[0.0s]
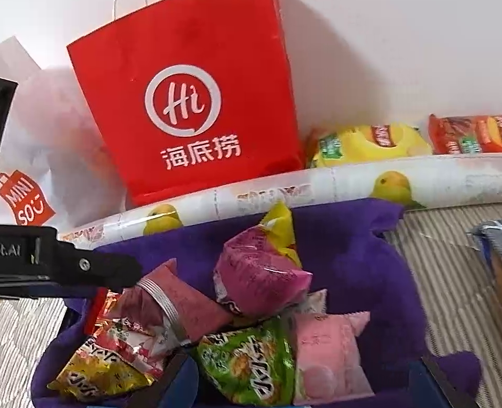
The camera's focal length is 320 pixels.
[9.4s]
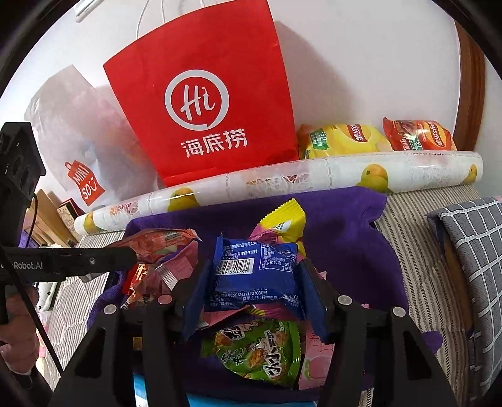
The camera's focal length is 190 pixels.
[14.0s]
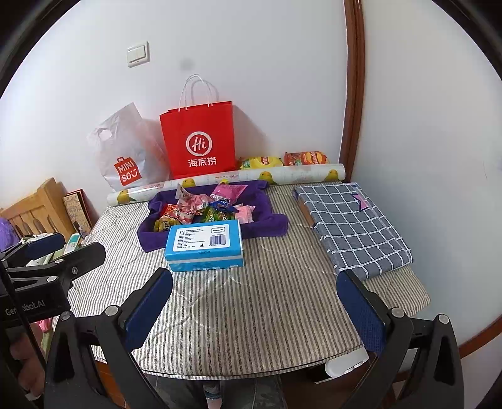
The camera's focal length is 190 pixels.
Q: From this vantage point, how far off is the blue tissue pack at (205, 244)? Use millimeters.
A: 361
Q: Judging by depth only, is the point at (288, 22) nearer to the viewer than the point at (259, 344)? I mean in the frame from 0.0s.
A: no
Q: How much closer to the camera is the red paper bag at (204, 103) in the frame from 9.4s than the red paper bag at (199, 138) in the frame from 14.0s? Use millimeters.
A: 352
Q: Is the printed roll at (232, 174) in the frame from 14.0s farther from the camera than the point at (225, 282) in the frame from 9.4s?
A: yes
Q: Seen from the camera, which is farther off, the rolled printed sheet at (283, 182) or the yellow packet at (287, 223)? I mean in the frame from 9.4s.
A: rolled printed sheet
